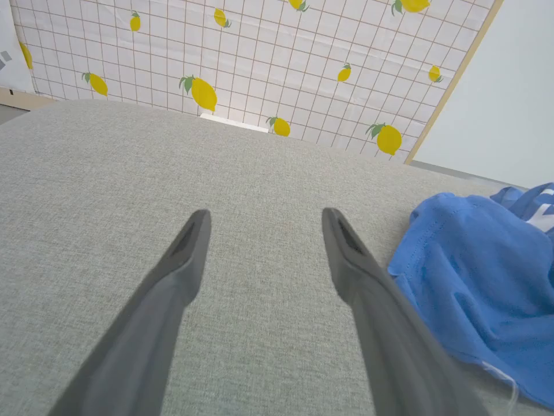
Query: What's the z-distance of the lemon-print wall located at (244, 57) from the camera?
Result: 75.7 cm
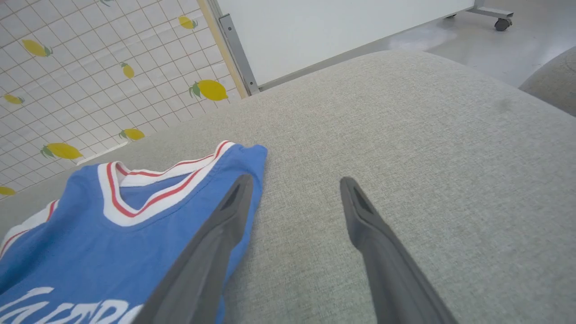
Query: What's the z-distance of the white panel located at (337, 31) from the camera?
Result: 94.6 cm
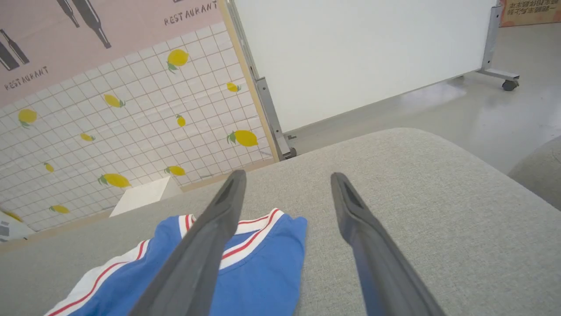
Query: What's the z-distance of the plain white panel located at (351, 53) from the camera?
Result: 96.7 cm
